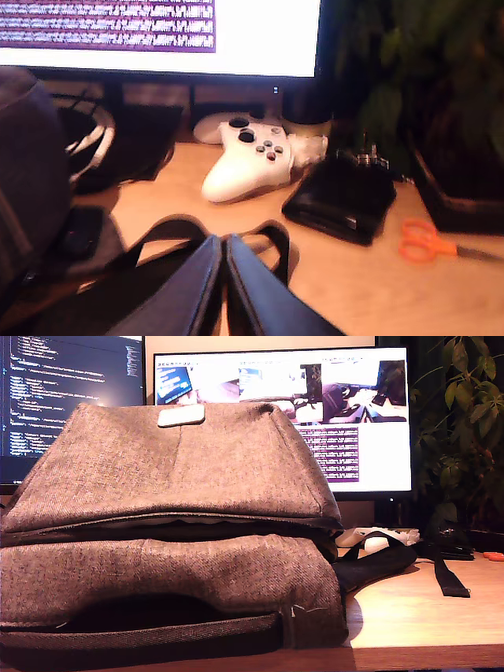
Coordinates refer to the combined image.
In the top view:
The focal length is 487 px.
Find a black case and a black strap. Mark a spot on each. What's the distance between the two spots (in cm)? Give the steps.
Black case: at (341, 199), depth ≈ 51.5 cm
Black strap: at (176, 249), depth ≈ 46.1 cm
Difference across the image ≈ 17.5 cm
Depth difference = 51.5 - 46.1 = 5.4 cm
Total distance = √(difference across the image² + depth difference²) = √(17.5² + 5.4²) = 18.3 cm
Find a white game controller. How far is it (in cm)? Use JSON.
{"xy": [245, 161], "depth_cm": 54.1}
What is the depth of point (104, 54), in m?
0.527
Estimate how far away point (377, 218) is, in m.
0.492
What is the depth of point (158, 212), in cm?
52.6
